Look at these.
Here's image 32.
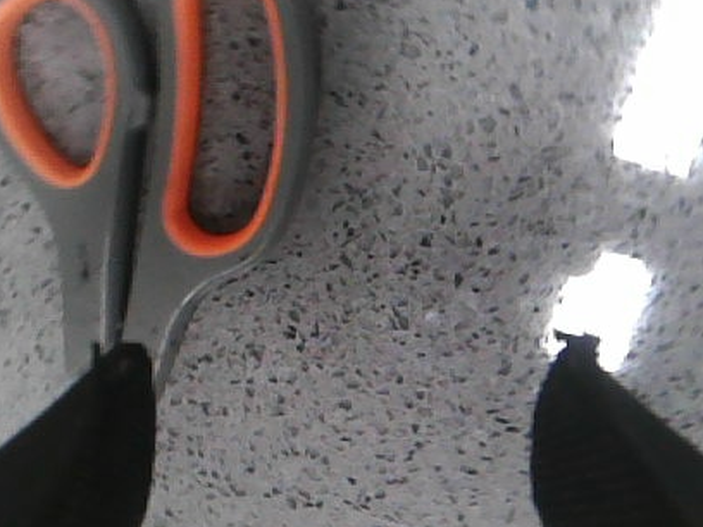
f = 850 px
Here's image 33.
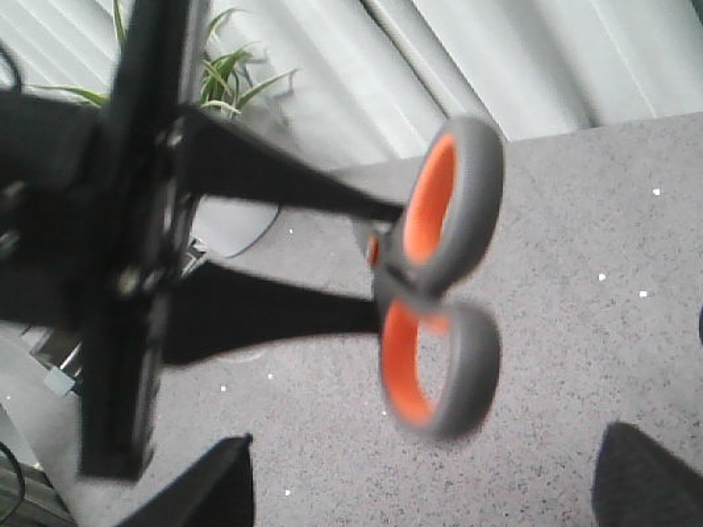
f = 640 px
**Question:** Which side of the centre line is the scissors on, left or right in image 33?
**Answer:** right

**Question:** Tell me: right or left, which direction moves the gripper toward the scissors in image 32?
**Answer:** left

